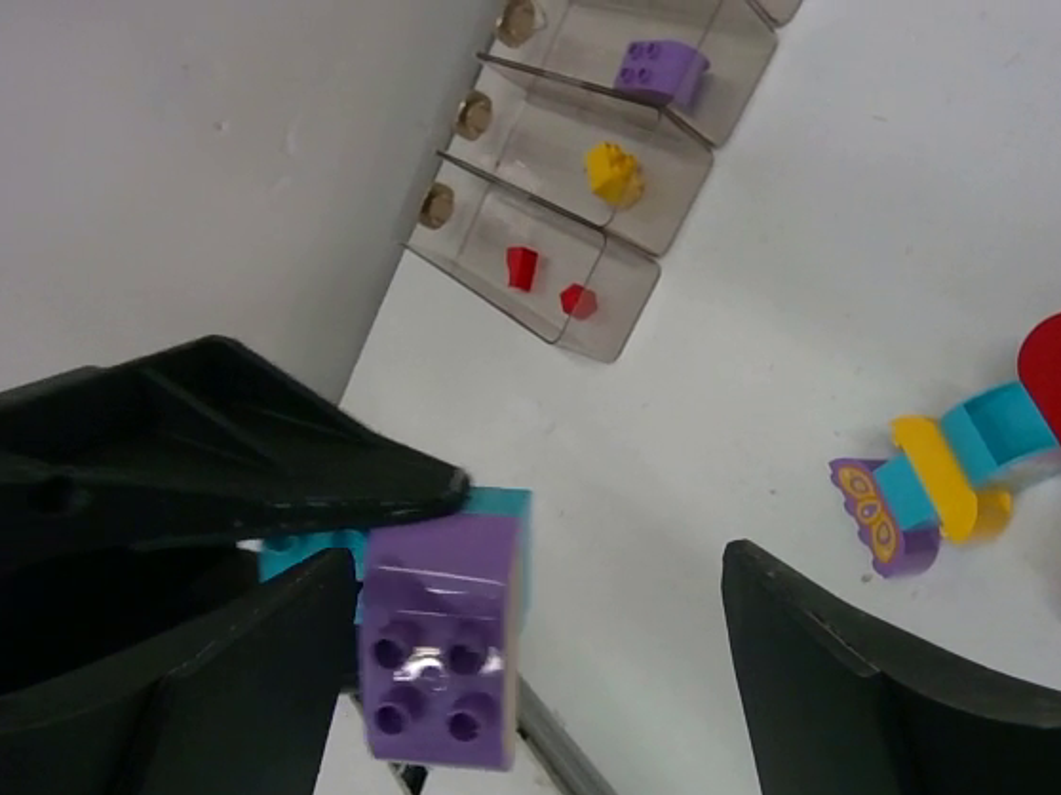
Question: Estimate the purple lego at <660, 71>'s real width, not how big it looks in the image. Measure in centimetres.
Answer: 3.8

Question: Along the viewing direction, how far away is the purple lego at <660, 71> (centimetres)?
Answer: 47.2

